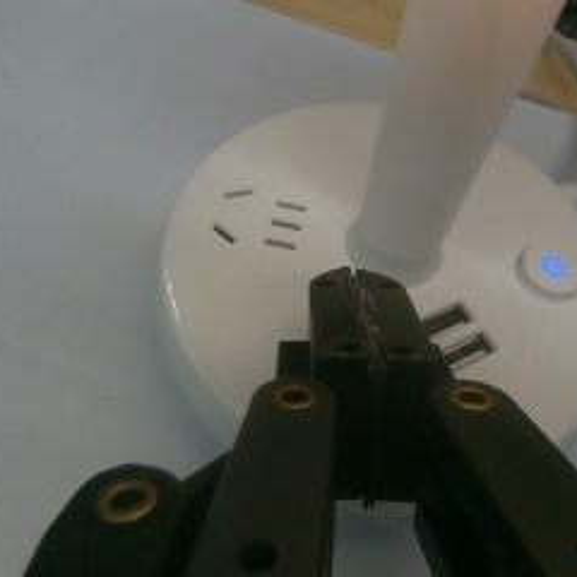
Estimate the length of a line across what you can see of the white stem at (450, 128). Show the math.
Physical span ≈ 2.0 cm
Endpoints: (387, 99), (489, 147)
Span in the image = √((489 - 387)² + (147 - 99)²) = 113 px
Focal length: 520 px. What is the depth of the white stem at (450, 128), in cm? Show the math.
Distance from the camera = focal length × physical span / span in the image = 520 × 2.0 / 113 = 9.2 cm
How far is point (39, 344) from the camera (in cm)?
14.2
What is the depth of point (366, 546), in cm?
12.2
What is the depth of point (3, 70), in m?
0.200
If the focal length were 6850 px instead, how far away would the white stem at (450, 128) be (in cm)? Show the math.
Distance from the camera = focal length × physical span / span in the image = 6850 × 2.0 / 113 = 121.2 cm
